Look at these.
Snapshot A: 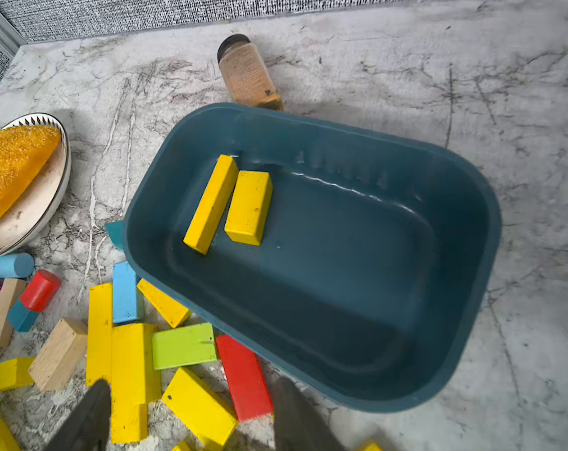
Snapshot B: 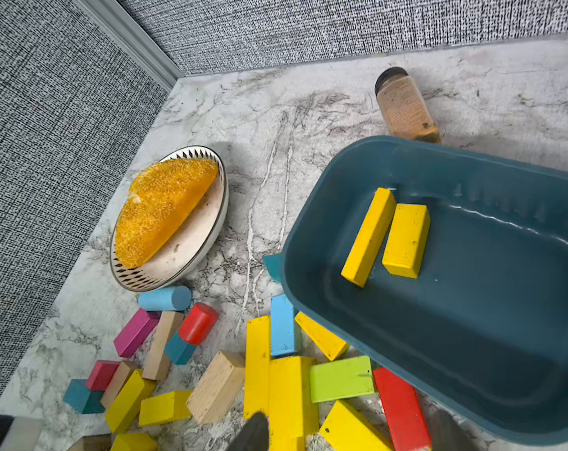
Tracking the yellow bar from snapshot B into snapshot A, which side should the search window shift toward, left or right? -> left
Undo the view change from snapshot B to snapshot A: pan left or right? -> left
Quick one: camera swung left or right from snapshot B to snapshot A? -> right
